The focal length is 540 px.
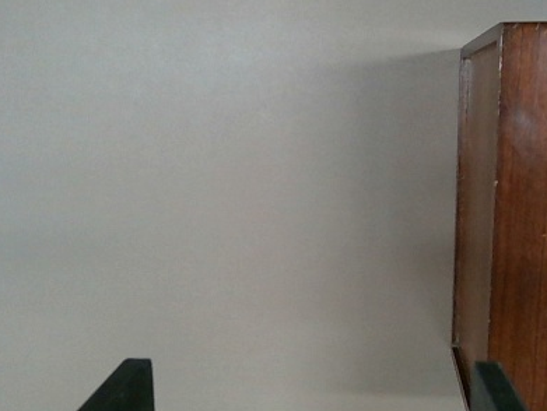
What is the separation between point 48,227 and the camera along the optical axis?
686 mm

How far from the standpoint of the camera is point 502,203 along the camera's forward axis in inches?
14.65

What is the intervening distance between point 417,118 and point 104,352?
474 mm

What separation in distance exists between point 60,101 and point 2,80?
73 millimetres

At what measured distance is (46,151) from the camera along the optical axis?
0.666 m

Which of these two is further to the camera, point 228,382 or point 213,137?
point 228,382

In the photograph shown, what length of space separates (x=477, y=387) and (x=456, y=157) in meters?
0.471

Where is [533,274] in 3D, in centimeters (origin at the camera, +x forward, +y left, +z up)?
(37.7, -19.0, -5.1)

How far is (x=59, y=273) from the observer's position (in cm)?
69.5

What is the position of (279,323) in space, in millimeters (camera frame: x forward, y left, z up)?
(651, -8, -139)

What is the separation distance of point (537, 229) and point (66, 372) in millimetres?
597

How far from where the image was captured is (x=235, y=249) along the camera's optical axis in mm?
644

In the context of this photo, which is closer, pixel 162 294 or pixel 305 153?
pixel 305 153

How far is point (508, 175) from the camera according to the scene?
36.7 centimetres

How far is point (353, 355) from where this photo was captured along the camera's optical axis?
0.640m

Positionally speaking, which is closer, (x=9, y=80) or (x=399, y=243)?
(x=399, y=243)

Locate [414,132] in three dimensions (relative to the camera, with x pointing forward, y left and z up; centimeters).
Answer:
(57.5, -15.4, 8.0)

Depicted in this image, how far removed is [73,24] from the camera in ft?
2.065

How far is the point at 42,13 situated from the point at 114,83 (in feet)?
0.361

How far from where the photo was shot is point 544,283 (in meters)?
0.376

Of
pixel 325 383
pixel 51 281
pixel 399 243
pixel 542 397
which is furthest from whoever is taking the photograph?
pixel 51 281

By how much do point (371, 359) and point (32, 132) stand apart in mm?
476

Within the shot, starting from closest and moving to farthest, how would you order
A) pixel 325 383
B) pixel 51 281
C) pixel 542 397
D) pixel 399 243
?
pixel 542 397 < pixel 399 243 < pixel 325 383 < pixel 51 281
